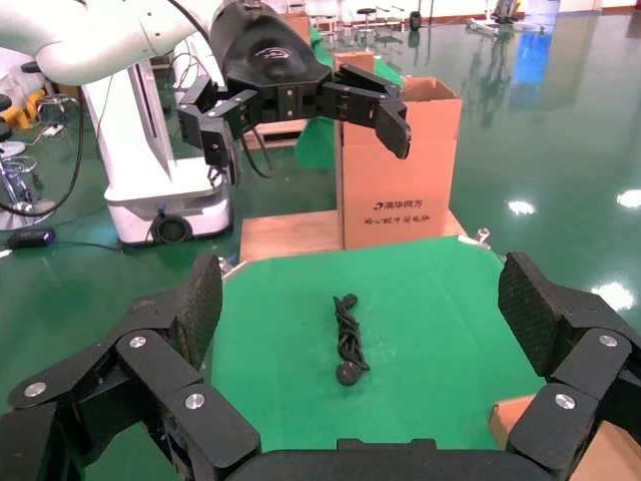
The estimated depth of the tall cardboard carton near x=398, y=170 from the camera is 1.52 metres.
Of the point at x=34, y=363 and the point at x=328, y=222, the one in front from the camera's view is the point at x=34, y=363.
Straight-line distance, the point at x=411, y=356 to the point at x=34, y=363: 1.74 metres.
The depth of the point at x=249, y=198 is 2.66 metres.
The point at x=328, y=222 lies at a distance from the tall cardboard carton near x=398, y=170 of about 0.79 metres.
